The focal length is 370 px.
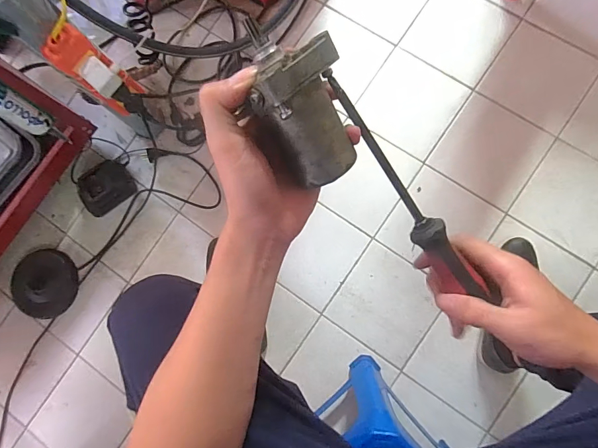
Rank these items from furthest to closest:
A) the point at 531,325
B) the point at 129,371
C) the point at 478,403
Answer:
the point at 478,403
the point at 129,371
the point at 531,325

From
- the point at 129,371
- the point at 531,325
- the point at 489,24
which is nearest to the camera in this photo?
the point at 531,325

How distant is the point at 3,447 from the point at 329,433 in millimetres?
818

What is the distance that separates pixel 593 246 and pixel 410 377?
0.457 meters

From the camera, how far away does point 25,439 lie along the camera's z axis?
0.781m

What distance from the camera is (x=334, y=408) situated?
785 mm

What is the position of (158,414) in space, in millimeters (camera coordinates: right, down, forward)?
(-109, 147, 280)

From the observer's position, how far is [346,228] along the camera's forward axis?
2.657ft

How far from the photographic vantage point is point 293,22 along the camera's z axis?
864 mm

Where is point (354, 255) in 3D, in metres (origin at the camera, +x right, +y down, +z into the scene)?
(0.118, 0.068, 0.812)

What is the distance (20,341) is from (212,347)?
0.775 meters

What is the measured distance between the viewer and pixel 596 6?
825 millimetres

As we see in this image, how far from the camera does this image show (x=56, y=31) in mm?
476

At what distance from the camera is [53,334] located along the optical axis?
2.612 ft

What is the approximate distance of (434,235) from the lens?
29.3cm

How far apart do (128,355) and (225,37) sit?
30.23 inches

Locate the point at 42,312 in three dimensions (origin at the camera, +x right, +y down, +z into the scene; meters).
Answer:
(-0.577, 0.200, 0.799)

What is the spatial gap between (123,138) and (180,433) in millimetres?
752

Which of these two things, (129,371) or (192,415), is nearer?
(192,415)

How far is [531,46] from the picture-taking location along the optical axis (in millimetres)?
826

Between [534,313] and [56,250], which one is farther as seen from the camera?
[56,250]

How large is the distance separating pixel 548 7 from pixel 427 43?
25.7 centimetres

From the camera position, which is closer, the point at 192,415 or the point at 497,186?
the point at 192,415
